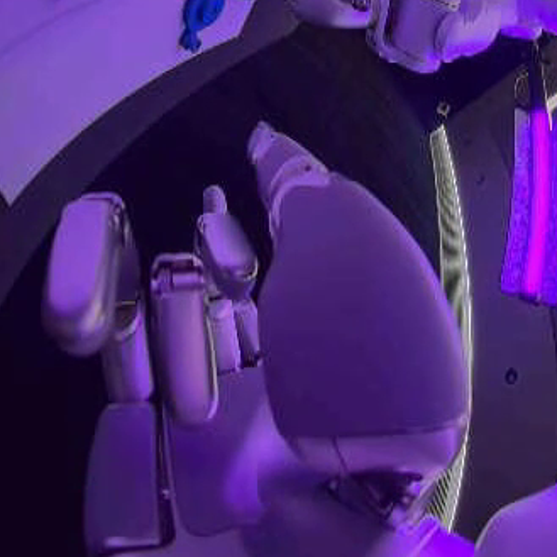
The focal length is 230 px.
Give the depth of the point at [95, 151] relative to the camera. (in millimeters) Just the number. 203
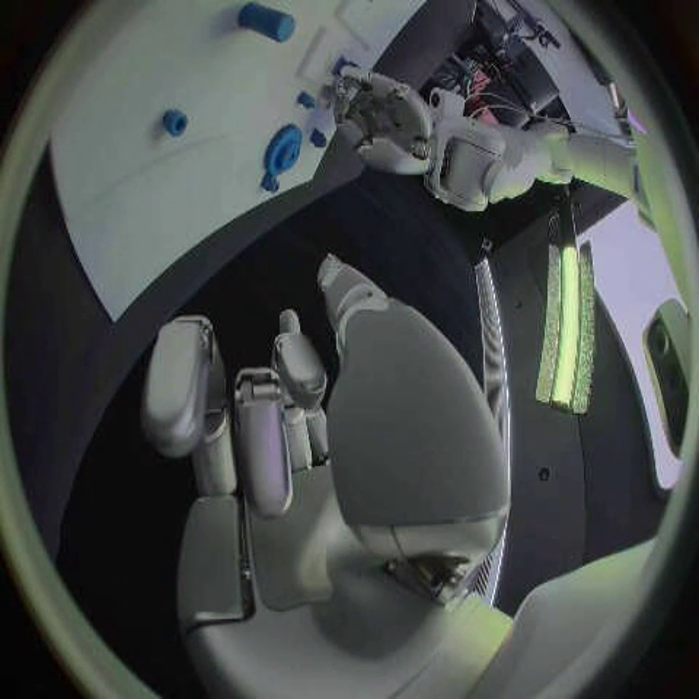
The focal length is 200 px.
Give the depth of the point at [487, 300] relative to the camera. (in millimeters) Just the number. 1900
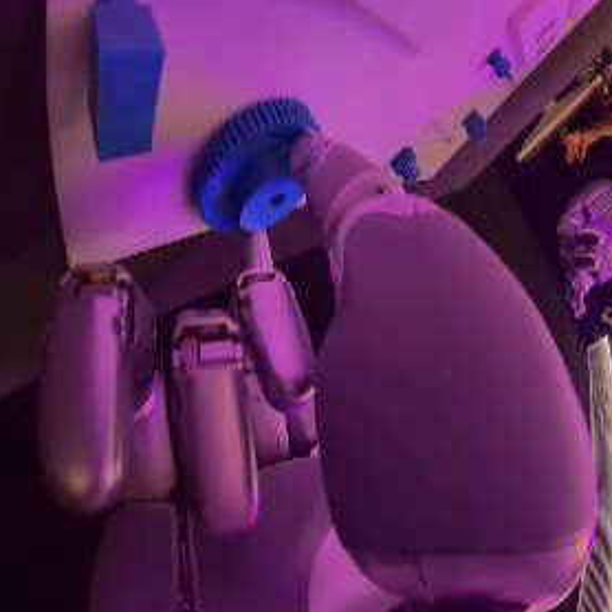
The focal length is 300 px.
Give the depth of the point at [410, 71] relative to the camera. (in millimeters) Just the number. 132
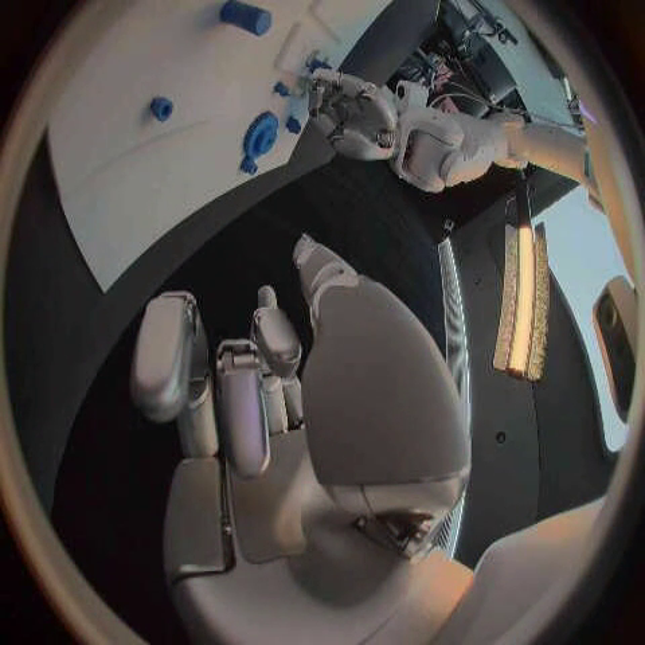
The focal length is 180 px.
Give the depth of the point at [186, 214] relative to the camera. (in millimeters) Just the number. 186
